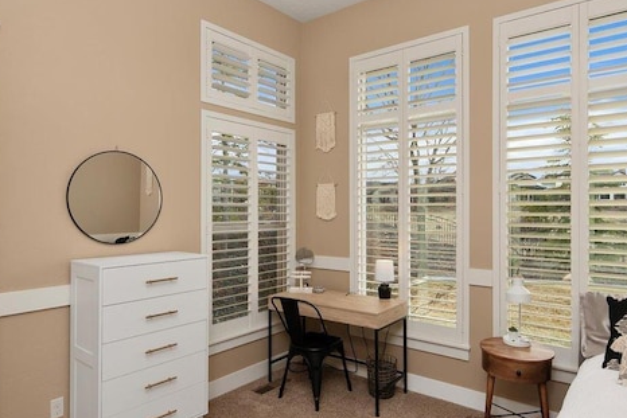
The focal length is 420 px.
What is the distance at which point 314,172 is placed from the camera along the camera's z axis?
3970 millimetres

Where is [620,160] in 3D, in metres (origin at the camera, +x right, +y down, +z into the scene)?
(1.85, -0.29, 2.49)

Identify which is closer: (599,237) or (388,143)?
(599,237)

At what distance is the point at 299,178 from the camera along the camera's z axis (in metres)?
4.06

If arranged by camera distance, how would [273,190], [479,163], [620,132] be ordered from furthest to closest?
[273,190], [479,163], [620,132]

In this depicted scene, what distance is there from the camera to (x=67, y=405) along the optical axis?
2.46 m

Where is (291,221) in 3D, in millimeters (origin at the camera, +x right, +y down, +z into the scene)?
(-206, 114, 3970)

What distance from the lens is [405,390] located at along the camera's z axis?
3301 millimetres

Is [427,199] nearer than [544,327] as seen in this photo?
No

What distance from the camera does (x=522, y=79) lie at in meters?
2.88

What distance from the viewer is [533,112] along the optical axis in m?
2.83

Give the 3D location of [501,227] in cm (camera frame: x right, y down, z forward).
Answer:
(132, 13, 293)

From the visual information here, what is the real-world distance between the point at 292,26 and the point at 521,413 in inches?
147

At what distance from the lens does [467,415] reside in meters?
2.92

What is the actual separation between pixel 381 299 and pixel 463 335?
0.66 metres

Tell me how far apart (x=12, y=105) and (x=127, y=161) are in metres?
0.67

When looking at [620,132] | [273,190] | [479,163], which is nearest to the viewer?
[620,132]

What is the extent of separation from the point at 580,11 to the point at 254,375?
3.58 m

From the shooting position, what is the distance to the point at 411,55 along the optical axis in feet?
11.1

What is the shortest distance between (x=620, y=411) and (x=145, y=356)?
7.63 ft

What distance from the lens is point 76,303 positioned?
2.45 meters

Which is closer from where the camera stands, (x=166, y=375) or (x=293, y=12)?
(x=166, y=375)

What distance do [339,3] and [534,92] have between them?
1.86m
